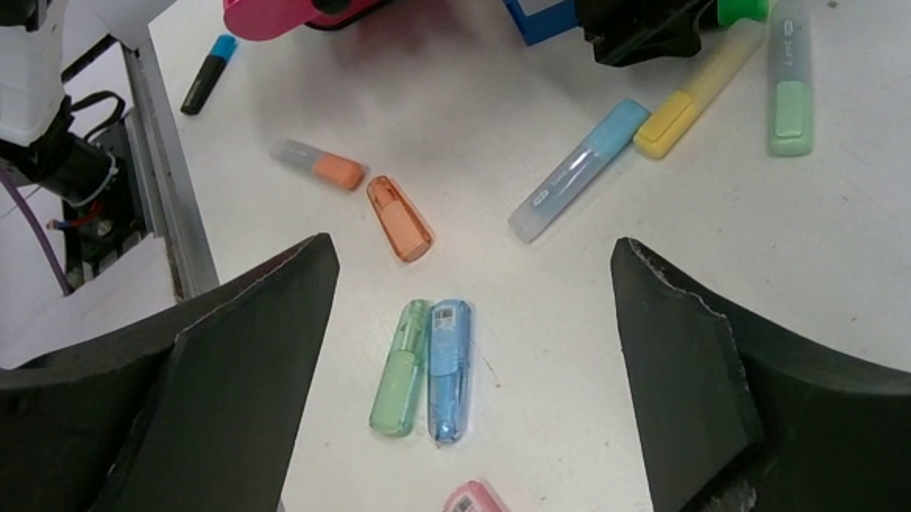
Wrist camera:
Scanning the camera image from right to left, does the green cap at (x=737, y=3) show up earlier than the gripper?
yes
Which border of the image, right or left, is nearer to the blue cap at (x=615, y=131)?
right
